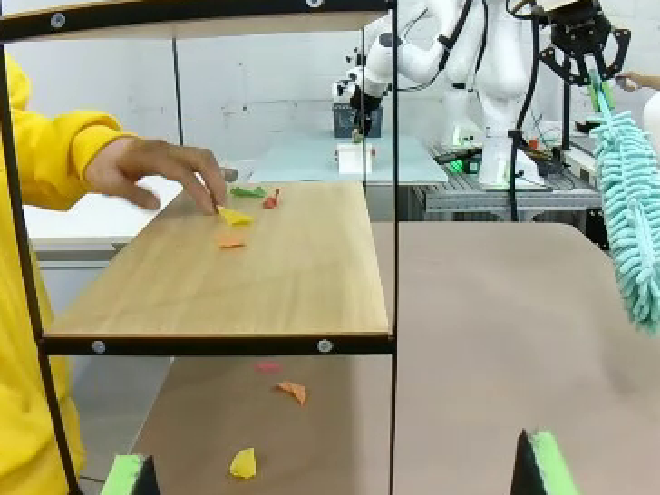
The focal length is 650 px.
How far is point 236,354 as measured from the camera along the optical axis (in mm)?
351

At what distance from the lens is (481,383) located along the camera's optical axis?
0.601 metres

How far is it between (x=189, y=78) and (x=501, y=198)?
2186 millimetres

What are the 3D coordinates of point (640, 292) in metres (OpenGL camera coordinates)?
(0.277, -0.037, -0.538)

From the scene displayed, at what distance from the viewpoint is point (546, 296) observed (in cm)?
81.0

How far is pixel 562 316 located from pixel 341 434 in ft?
1.155

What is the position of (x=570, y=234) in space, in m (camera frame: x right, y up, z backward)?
(0.411, 0.025, -1.070)

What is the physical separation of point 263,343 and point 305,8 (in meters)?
0.175

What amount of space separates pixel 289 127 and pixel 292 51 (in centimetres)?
43.1

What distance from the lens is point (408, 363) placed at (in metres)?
0.646

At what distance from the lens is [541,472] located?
119mm

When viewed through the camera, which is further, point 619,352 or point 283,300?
point 619,352

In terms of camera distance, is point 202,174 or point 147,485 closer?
point 147,485

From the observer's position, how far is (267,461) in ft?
1.624

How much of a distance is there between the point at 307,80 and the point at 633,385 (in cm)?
320.2

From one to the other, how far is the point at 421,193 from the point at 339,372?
1.524 m

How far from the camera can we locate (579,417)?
533 mm

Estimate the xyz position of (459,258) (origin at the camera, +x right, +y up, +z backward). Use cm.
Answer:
(19.4, -1.5, -96.4)

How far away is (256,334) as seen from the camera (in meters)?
0.347

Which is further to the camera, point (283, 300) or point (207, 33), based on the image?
point (283, 300)

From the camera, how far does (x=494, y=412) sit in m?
0.552

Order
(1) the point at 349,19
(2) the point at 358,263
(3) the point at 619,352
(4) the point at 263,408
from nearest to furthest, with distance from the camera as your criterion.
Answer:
(1) the point at 349,19 < (2) the point at 358,263 < (4) the point at 263,408 < (3) the point at 619,352

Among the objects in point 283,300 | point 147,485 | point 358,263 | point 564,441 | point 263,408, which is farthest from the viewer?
point 263,408
